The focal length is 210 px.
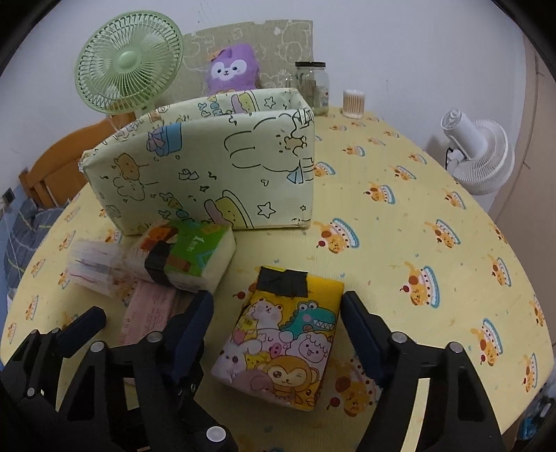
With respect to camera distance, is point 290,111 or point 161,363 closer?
point 161,363

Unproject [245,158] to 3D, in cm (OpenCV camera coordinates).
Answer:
(-2.0, -5.1, 13.0)

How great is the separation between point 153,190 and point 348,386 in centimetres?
18.7

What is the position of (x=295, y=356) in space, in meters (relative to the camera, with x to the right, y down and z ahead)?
(0.009, 0.055, 0.088)

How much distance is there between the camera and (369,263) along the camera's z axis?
150 mm

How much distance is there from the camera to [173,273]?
12.0 centimetres

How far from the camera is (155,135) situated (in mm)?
112

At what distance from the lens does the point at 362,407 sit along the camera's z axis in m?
0.082

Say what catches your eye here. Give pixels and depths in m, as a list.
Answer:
- fabric box (209, 167): 0.134 m
- yellow pack (281, 334): 0.096 m
- table (434, 209): 0.190 m

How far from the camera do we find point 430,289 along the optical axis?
0.127m

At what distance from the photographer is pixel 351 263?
151 mm

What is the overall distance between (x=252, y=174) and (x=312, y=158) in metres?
0.042

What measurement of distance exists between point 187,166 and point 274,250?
90 millimetres

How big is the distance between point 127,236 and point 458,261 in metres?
0.328

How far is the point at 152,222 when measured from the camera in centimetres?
16.9

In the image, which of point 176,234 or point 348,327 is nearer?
point 348,327

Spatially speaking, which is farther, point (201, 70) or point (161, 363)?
point (201, 70)

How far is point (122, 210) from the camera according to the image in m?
0.154
